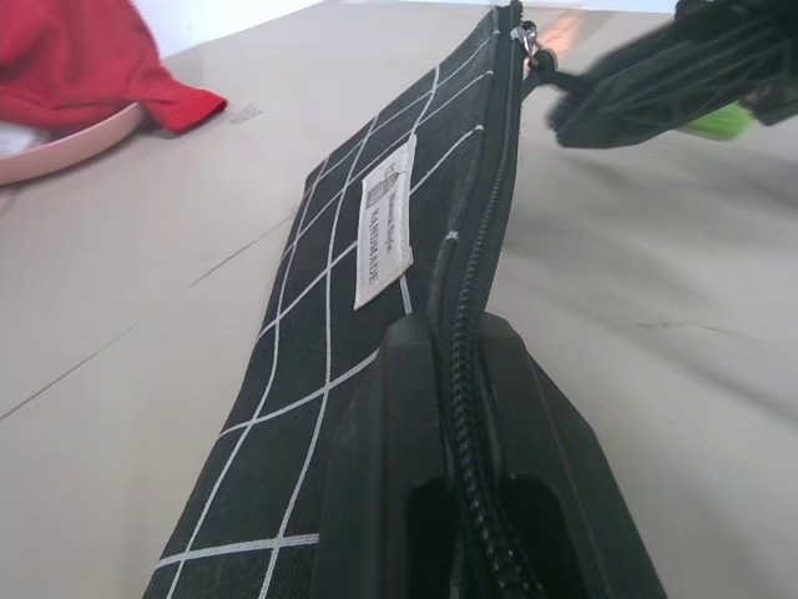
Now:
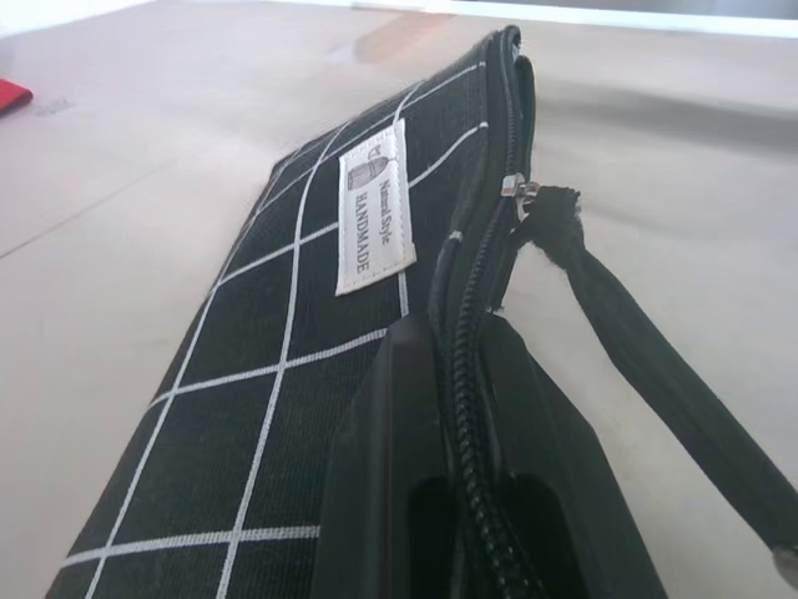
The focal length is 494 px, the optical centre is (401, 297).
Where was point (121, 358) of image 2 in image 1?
hidden
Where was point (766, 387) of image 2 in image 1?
out of view
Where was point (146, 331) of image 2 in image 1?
hidden
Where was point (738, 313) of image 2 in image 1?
out of view
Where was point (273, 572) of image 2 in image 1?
on the gripper
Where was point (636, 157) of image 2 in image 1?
out of view
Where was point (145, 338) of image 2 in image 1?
hidden
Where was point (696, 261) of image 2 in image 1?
out of view
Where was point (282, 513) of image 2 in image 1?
on the gripper
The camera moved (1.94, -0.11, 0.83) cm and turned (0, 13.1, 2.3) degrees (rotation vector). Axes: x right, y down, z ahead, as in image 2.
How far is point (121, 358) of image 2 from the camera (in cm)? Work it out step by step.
Same point in image 1: hidden, so can't triangulate
Depth: about 18.5 cm
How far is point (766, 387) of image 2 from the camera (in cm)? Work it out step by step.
Same point in image 1: out of view, so can't triangulate
Depth: about 15.0 cm
